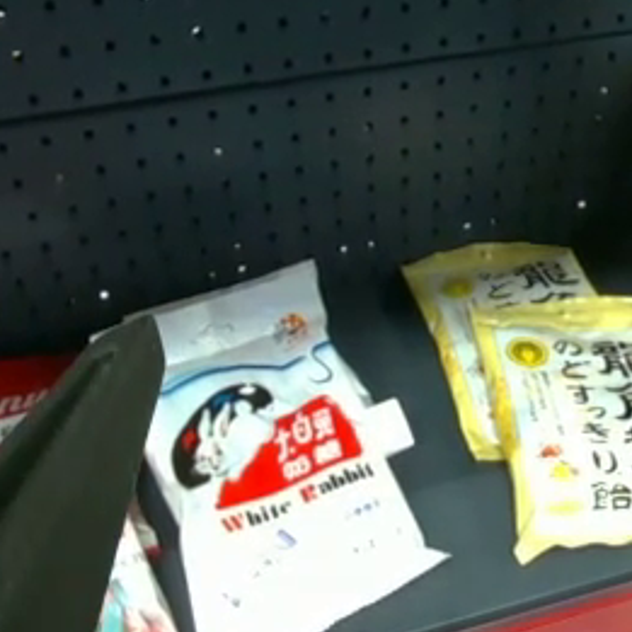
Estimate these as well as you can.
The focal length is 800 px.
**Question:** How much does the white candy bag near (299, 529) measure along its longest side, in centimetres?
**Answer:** around 20.9 centimetres

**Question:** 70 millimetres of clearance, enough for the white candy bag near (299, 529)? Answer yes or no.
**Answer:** no

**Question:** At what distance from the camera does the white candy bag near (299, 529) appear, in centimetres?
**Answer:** around 42.2 centimetres

